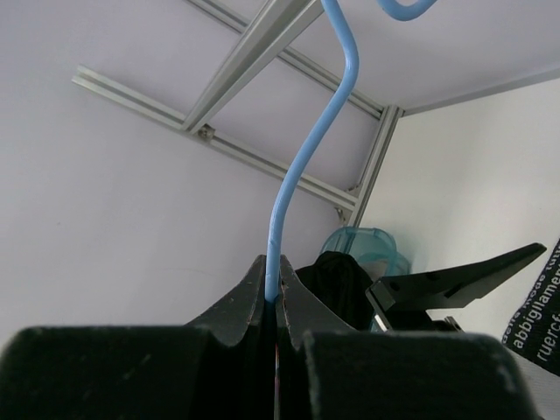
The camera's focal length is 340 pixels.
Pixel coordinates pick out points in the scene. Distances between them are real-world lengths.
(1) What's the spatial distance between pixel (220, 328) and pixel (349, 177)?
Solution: Around 91.1cm.
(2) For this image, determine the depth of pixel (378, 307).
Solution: Around 23.3cm.
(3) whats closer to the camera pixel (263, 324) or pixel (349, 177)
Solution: Pixel (263, 324), it seems.
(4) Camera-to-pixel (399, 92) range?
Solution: I'd estimate 84.2cm.
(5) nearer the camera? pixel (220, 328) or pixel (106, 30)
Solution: The nearer one is pixel (220, 328).
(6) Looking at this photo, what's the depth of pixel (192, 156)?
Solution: Estimated at 77.6cm.
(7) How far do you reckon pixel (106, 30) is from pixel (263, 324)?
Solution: My estimate is 81.0cm.
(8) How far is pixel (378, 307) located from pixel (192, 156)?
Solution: Roughly 63.5cm in a straight line.
